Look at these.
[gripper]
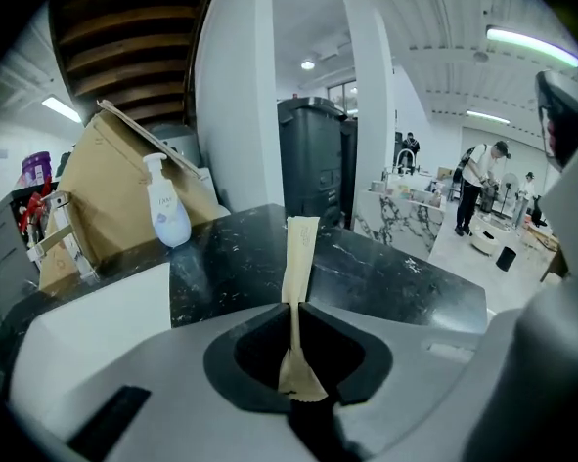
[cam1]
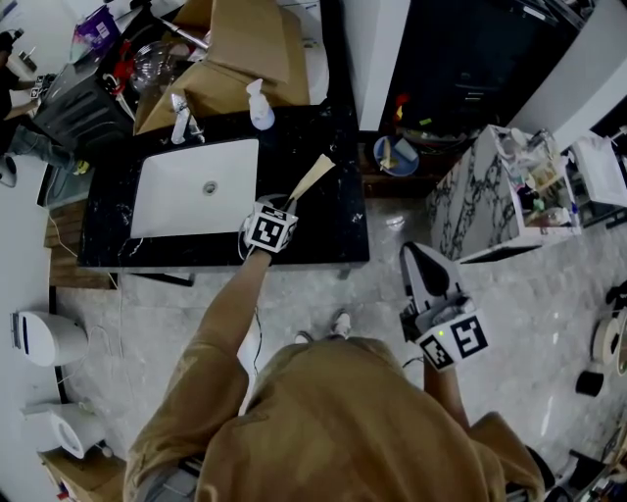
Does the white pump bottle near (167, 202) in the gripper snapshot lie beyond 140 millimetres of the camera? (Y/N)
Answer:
Y
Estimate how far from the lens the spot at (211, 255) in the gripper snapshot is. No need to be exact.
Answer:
About 231 millimetres
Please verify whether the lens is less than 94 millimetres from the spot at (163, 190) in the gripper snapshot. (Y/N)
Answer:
N
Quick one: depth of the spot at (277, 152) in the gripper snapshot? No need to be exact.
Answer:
About 644 millimetres
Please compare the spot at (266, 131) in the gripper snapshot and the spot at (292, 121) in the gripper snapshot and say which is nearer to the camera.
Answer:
The spot at (266, 131) in the gripper snapshot
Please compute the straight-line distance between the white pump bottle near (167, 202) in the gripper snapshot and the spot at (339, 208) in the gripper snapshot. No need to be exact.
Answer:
About 1219 millimetres
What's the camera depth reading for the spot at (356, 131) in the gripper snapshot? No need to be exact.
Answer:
About 1125 millimetres
